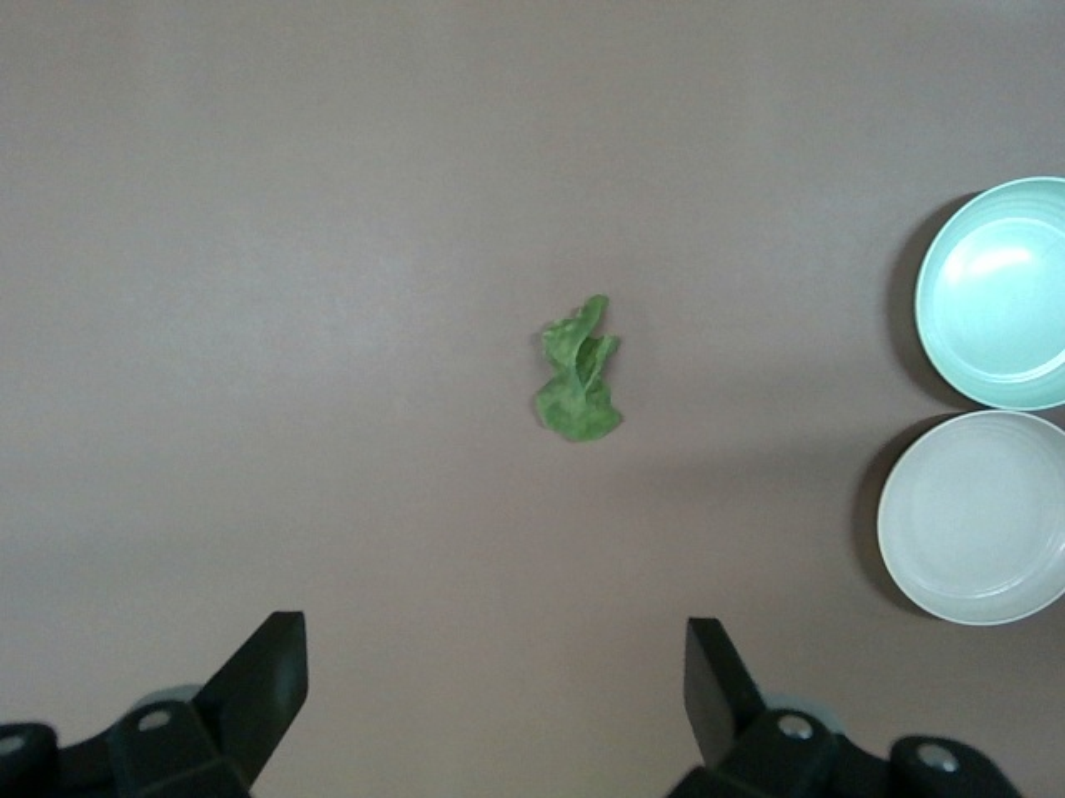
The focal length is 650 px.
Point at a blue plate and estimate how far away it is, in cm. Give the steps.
Location: (992, 270)
Opposite edges: (990, 190), (990, 404)
Span in pixels = 404 − 190 = 214 px
Actual span ≈ 18.4 cm
Depth = focal length × actual span / span in pixels = 650 × 18.4 / 214 = 55.9 cm
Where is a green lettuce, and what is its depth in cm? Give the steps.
Location: (574, 408)
Opposite edges: (578, 311), (578, 441)
Span in pixels = 441 − 311 = 130 px
Actual span ≈ 11.4 cm
Depth = focal length × actual span / span in pixels = 650 × 11.4 / 130 = 57.0 cm
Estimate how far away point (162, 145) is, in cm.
56.3
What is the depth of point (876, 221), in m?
0.567
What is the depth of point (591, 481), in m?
0.595
